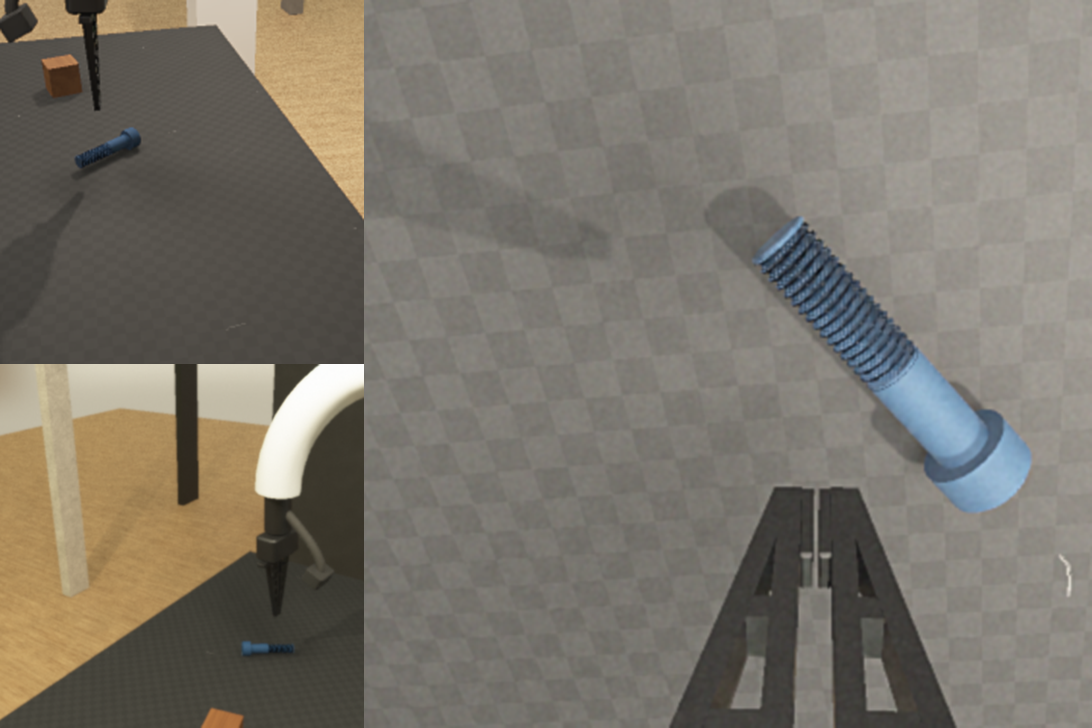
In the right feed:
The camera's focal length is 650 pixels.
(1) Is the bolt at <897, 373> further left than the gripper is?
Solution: no
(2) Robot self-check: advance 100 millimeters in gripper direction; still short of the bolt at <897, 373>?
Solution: no
